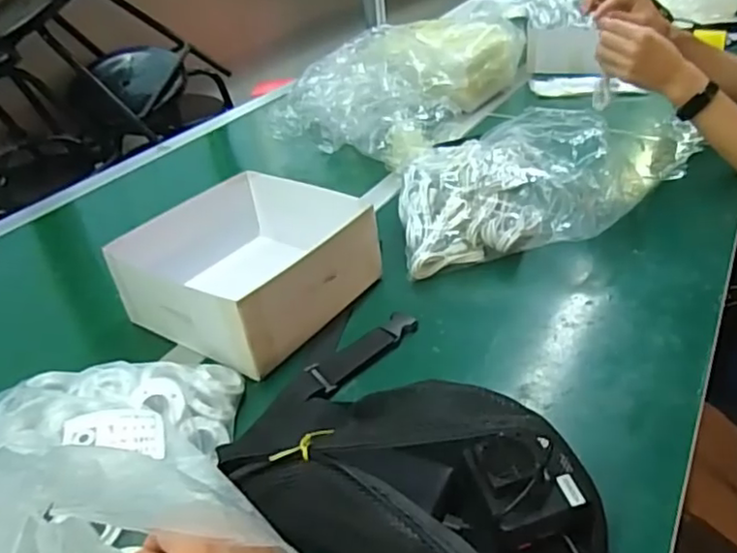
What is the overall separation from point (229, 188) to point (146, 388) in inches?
12.22

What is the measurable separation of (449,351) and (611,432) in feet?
0.565

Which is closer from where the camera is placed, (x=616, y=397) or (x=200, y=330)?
(x=616, y=397)

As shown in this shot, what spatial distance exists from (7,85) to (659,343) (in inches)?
68.35

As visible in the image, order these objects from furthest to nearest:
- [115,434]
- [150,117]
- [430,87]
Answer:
[150,117] → [430,87] → [115,434]

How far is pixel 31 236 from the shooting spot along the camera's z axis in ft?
6.157

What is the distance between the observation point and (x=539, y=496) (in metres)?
0.433

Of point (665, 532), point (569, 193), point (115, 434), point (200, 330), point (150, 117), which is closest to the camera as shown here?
point (665, 532)

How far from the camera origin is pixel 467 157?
0.777m

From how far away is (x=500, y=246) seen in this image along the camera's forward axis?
0.730 meters

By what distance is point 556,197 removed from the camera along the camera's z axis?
2.791 feet

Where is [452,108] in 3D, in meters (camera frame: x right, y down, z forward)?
(0.145, -0.285, 1.041)

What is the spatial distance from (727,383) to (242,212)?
1.228 m

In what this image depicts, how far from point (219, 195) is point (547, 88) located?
0.746 m

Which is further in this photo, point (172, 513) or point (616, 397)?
point (616, 397)

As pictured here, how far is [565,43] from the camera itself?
4.245ft

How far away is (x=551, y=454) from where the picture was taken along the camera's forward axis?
44.7 centimetres

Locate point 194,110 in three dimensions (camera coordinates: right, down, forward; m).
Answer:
(-0.499, -0.485, 1.871)

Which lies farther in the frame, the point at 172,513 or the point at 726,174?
the point at 726,174

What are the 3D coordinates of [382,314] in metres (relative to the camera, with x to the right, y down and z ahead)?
(0.017, 0.040, 0.671)

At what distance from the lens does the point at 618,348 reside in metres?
0.592

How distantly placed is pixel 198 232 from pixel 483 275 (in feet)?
1.114

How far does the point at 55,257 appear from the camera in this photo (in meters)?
1.880
